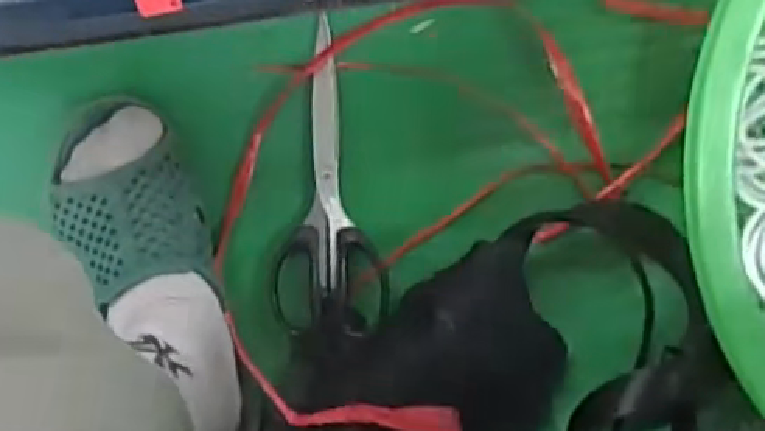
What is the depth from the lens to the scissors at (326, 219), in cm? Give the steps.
Edges: (308, 82), (367, 327)
Actual size across the line of sight ≈ 16.1 cm
Size in the image = sqrt((367 - 308)^2 + (327 - 82)^2) = 252 px
Focal length ≈ 880 px
Distance from the camera = focal length * actual size / size in the image = 880 * 16.1 / 252 = 56.2 cm
